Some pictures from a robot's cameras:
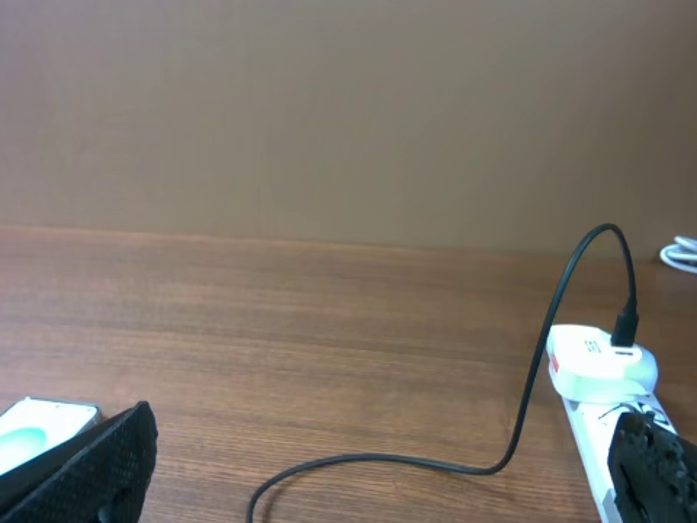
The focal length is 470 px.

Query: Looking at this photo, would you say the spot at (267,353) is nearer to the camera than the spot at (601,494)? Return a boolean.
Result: False
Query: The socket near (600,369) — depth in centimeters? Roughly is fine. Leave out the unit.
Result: 32
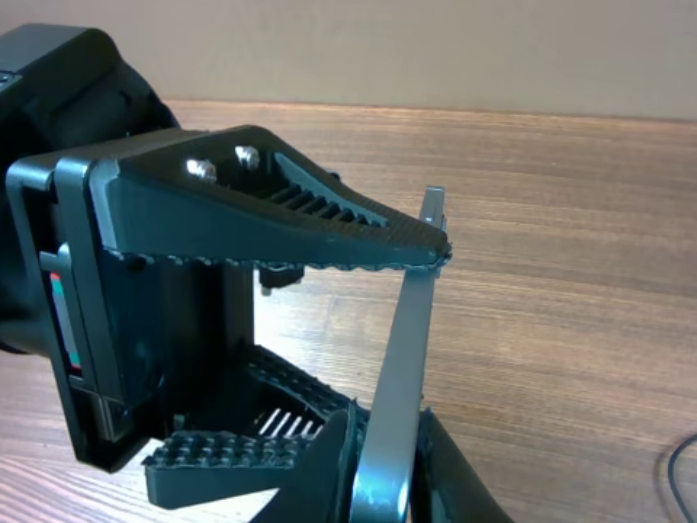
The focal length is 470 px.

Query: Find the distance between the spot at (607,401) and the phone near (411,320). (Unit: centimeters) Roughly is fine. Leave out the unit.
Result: 40
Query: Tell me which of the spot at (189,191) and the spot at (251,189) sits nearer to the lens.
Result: spot at (189,191)
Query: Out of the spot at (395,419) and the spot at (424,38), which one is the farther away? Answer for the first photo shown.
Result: spot at (424,38)
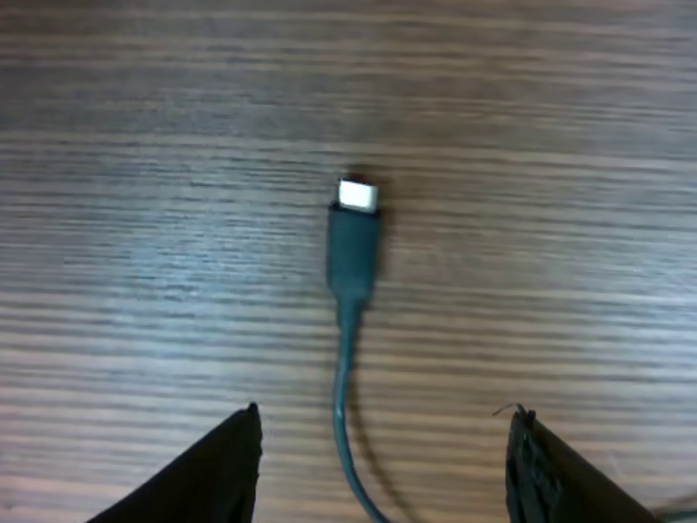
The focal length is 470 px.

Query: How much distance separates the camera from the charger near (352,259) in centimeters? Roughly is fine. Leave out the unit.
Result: 12
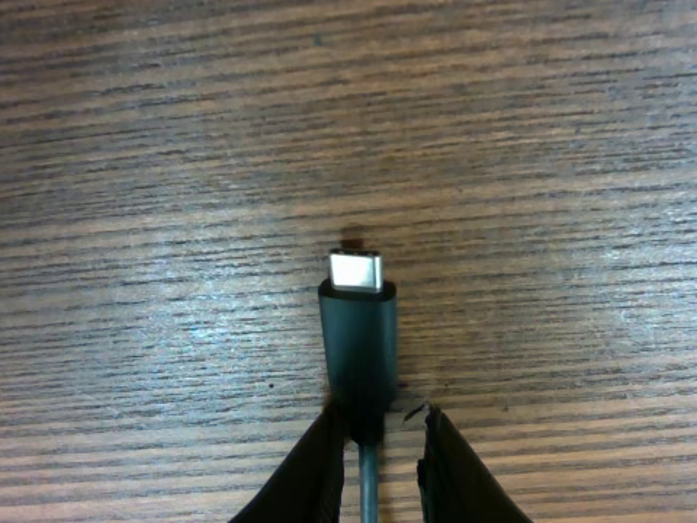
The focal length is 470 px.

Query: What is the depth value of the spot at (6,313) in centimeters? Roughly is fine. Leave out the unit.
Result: 9
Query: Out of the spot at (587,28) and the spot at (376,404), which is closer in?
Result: spot at (587,28)
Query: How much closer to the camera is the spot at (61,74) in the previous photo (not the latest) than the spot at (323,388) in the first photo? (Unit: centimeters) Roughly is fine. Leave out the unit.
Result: 28
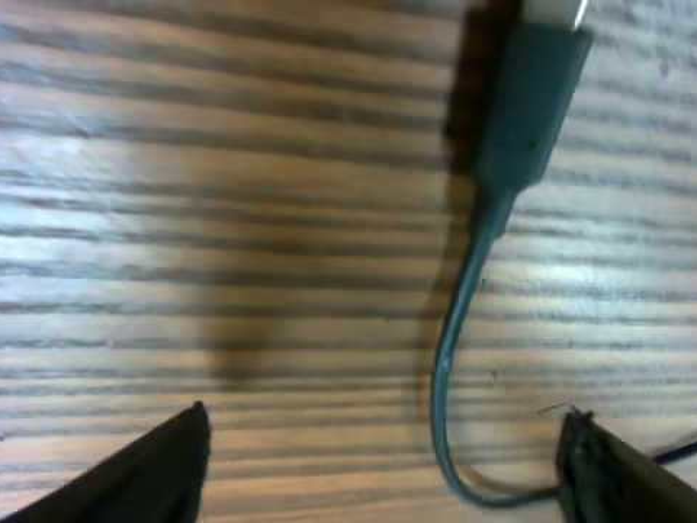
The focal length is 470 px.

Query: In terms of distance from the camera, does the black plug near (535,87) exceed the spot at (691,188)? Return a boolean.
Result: False
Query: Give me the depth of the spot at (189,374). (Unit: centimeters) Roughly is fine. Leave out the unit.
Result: 10
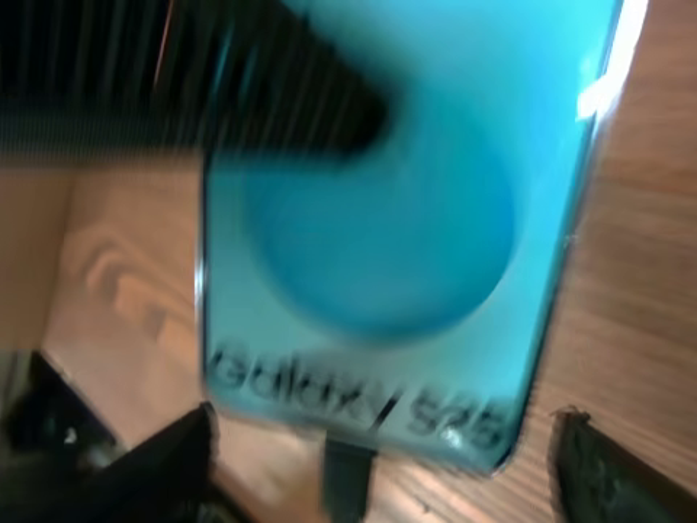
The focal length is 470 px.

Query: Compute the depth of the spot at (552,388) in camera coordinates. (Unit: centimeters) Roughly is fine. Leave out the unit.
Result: 27
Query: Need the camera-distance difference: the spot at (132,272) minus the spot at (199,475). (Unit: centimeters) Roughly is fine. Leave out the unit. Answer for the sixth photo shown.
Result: 52
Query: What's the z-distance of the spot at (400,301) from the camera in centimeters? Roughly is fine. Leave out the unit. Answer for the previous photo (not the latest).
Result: 10
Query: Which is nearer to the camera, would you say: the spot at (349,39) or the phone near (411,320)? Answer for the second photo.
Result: phone near (411,320)
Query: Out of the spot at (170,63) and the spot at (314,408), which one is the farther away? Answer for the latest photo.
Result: spot at (314,408)
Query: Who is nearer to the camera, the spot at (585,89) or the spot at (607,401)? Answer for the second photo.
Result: spot at (607,401)
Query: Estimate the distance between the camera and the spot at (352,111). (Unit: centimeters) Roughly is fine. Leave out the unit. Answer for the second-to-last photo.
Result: 7
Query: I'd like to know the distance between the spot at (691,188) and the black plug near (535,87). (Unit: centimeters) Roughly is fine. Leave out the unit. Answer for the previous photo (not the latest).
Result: 5
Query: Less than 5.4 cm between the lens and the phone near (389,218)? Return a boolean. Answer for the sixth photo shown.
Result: False
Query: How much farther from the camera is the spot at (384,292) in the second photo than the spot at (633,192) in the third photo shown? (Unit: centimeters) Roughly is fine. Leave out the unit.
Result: 41
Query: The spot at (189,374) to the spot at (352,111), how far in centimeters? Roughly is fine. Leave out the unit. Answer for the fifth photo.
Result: 6
